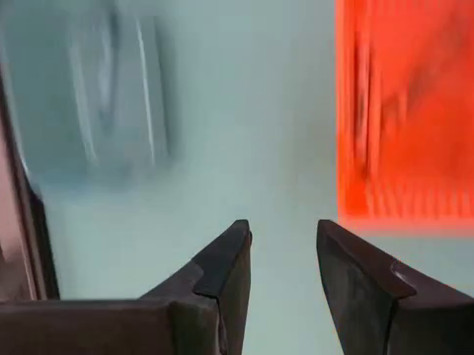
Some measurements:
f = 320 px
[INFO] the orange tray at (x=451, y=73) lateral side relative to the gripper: right
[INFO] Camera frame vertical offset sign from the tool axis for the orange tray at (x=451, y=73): up
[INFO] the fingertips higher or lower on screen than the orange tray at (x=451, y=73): lower
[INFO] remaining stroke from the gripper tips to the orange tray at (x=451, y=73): 13.9 cm
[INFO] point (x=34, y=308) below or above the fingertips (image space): below
